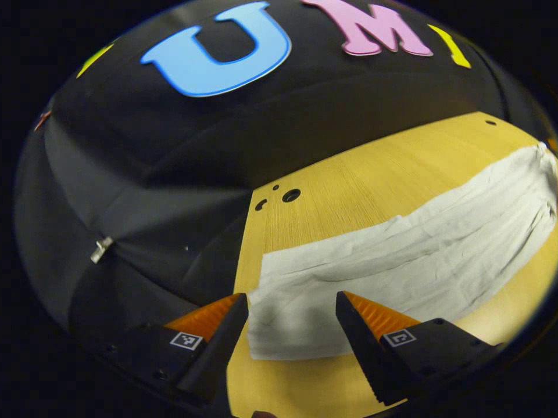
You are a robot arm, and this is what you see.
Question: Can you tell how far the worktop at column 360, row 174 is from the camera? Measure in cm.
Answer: Approx. 43.0 centimeters.

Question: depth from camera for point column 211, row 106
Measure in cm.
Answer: Approx. 37.5 centimeters.

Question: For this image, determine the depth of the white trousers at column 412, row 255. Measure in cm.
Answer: Approx. 19.0 centimeters.

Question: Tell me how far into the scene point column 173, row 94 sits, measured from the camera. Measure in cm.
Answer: Approx. 32.8 centimeters.

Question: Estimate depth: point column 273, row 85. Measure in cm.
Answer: Approx. 34.0 centimeters.

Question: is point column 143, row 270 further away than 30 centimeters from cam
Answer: Yes.

